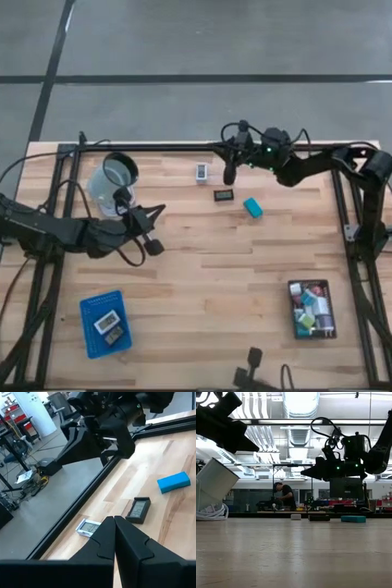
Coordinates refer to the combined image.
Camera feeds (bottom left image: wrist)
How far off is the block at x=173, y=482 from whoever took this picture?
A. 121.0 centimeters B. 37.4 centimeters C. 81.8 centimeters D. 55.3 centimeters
B. 37.4 centimeters
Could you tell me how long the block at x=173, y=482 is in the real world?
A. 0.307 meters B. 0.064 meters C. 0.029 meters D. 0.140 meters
B. 0.064 meters
